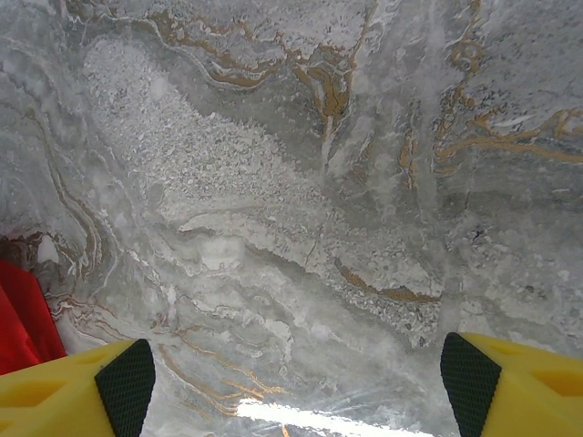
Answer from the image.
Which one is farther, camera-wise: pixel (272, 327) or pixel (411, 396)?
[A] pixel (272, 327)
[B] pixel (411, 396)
A

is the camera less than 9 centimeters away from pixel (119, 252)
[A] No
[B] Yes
A

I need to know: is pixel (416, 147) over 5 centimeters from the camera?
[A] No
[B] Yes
B

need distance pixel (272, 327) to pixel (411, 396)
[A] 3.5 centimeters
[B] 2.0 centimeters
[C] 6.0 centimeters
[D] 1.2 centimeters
C

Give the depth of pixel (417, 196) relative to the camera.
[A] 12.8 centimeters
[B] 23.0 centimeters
A

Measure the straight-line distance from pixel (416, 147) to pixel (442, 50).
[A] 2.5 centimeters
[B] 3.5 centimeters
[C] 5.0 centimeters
B

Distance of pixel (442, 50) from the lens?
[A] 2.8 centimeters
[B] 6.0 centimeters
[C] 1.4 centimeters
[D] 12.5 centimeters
D

